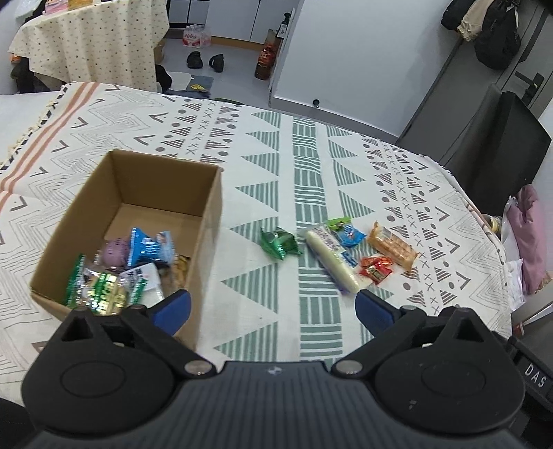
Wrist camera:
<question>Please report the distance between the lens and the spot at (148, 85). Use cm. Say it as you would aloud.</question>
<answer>seventy-two centimetres</answer>
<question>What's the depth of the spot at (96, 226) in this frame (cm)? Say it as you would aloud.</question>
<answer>twenty-six centimetres</answer>
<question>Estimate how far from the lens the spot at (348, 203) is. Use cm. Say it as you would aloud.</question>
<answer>forty-four centimetres</answer>
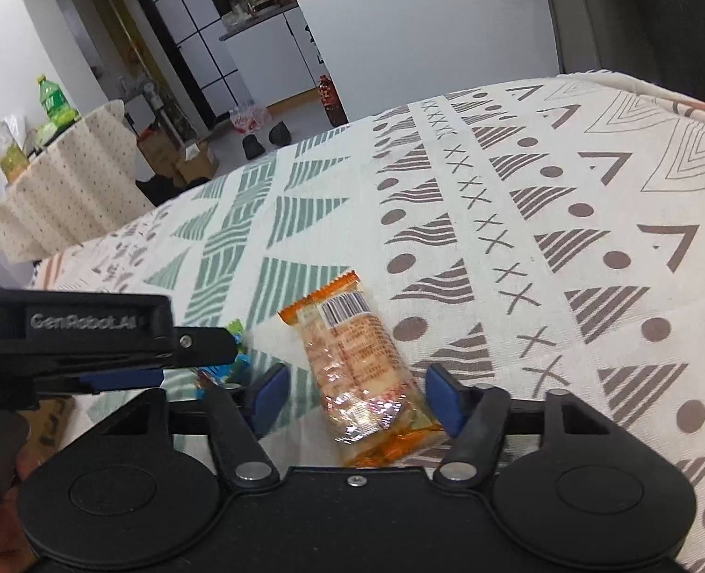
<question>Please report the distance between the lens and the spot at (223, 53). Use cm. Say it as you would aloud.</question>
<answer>two hundred thirty-three centimetres</answer>
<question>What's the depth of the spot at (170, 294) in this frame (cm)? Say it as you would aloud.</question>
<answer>thirty centimetres</answer>
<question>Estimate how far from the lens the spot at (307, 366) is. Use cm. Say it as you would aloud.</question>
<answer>eighteen centimetres</answer>
